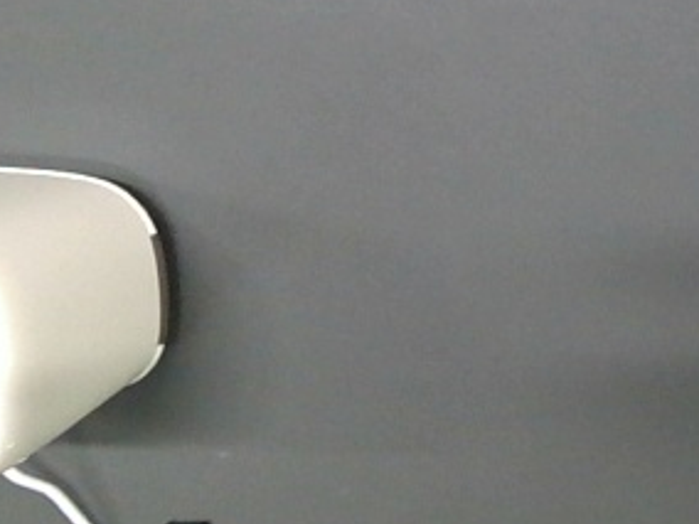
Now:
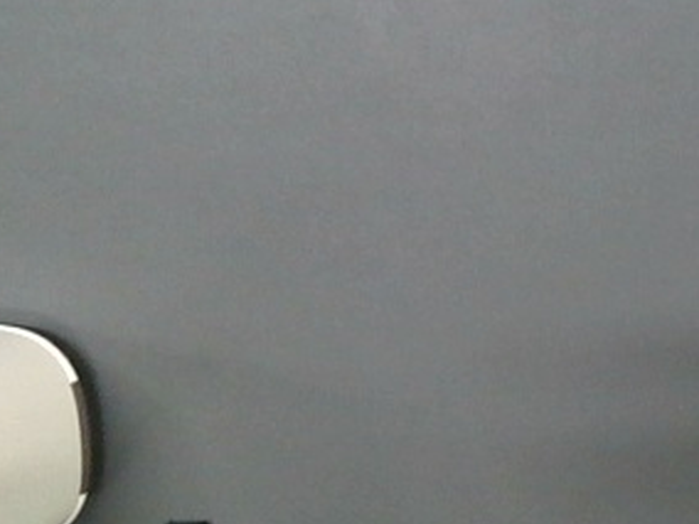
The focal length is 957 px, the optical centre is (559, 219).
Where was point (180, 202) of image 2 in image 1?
[260, 59]
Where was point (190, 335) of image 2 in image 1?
[268, 194]
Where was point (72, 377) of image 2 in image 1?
[152, 230]
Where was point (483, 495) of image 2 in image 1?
[553, 366]
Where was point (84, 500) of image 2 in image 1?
[162, 350]
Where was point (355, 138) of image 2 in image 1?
[440, 0]
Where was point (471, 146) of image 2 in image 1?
[559, 13]
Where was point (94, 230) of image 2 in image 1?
[174, 83]
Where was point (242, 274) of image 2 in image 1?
[321, 135]
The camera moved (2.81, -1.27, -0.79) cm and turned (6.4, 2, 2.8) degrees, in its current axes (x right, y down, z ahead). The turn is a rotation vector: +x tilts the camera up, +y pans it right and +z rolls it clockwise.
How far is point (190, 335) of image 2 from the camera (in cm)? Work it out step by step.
Match in image 1: (268, 194)
Lens distortion: small
Without the rotation = (268, 194) rotated by (-6.4, -2, -2.8) degrees = (232, 317)
Shift in x = 232 - 190 = 42 px
Pixels from centre = 232 - 559 = -327 px
Depth = (focal length * move right - pixels from centre * move ahead) / shift = (957 * 2.81 - (-327) * (-0.79)) / 42 = (2689.17 - 258.33) / 42 = 2430.84 / 42 = 57.9 cm
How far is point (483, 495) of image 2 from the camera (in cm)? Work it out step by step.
Match in image 1: (553, 366)
Lens distortion: small
Without the rotation = (553, 366) rotated by (-6.4, -2, -2.8) degrees = (529, 479)
Shift in x = 529 - 483 = 46 px
Pixels from centre = 529 - 559 = -30 px
Depth = (focal length * move right - pixels from centre * move ahead) / shift = (957 * 2.81 - (-30) * (-0.79)) / 46 = (2689.17 - 23.7) / 46 = 2665.47 / 46 = 57.9 cm
